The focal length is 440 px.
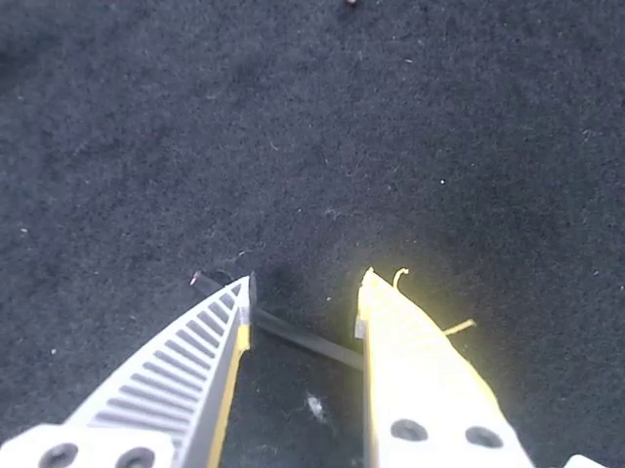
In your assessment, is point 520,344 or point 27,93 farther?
point 520,344

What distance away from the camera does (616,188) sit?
0.144 metres

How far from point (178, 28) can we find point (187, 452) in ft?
0.350

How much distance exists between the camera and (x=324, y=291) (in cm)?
13.3

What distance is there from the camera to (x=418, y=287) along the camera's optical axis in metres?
0.137

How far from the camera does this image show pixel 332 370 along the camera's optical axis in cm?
13.4

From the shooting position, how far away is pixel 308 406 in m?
0.134

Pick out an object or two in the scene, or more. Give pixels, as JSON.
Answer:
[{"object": "thin black cable", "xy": [302, 336]}]

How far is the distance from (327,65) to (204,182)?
49 mm

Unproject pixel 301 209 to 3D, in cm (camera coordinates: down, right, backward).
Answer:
(-0.6, 0.0, -13.1)

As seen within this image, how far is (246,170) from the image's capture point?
12.8 centimetres

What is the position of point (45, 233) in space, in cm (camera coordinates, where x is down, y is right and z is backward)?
(0.2, -7.0, -12.2)

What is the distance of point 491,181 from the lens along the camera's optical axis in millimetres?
138

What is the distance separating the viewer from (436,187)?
0.445ft

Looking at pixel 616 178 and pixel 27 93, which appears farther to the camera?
pixel 616 178

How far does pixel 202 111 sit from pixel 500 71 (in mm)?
91

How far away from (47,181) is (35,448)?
0.077 meters
